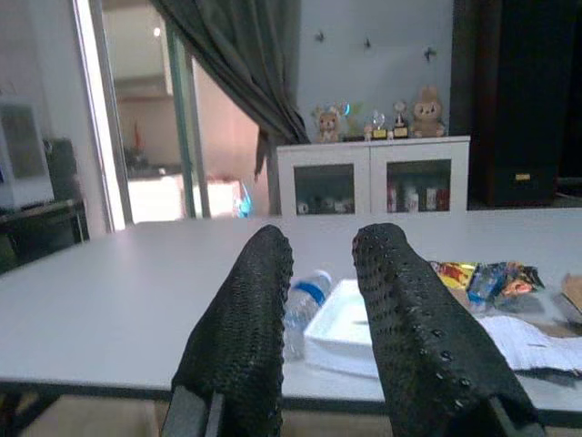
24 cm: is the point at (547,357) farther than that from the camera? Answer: yes
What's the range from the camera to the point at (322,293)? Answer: roughly 40.2 cm
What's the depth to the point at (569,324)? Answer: roughly 36.0 cm
